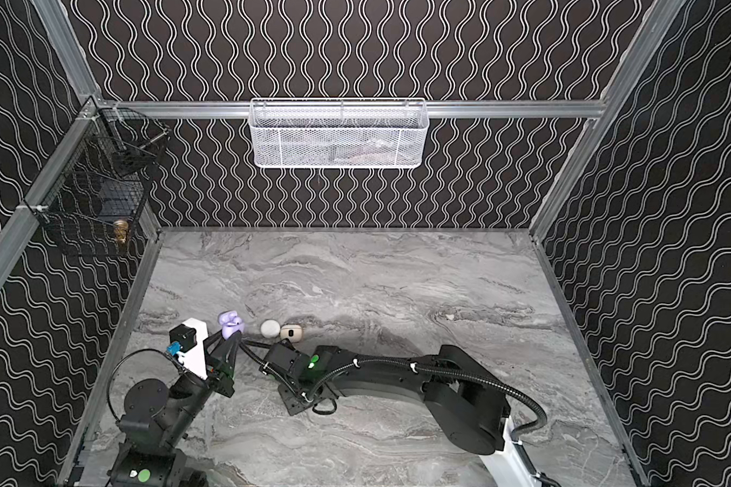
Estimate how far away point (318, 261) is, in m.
1.16
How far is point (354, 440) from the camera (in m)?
0.85
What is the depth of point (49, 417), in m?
0.81
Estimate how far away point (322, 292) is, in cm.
108.4
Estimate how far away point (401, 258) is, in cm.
116.1
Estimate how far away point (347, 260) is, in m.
1.16
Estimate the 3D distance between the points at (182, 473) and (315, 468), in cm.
32.7
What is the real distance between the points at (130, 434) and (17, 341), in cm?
37.7
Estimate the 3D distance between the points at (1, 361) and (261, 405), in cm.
48.2
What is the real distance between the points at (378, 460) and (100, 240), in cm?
81.6
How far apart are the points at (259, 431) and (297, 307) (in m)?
0.32
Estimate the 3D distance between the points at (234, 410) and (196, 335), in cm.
36.2
